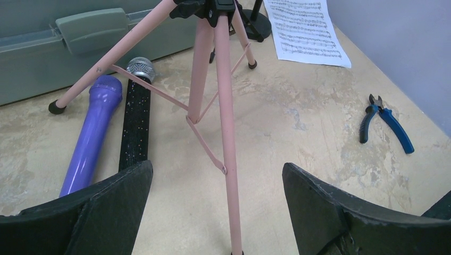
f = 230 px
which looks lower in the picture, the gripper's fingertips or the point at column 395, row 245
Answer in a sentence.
In the picture, the point at column 395, row 245 appears lower than the gripper's fingertips.

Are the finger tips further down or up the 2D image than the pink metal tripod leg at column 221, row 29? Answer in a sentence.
The finger tips are further down in the 2D image.

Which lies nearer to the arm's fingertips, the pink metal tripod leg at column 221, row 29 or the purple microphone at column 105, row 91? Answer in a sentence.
The pink metal tripod leg is the closer one.

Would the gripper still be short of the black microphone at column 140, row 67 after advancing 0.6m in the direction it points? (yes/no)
No.

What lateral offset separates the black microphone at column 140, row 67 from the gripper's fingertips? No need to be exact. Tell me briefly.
Best guess: 0.15m left.

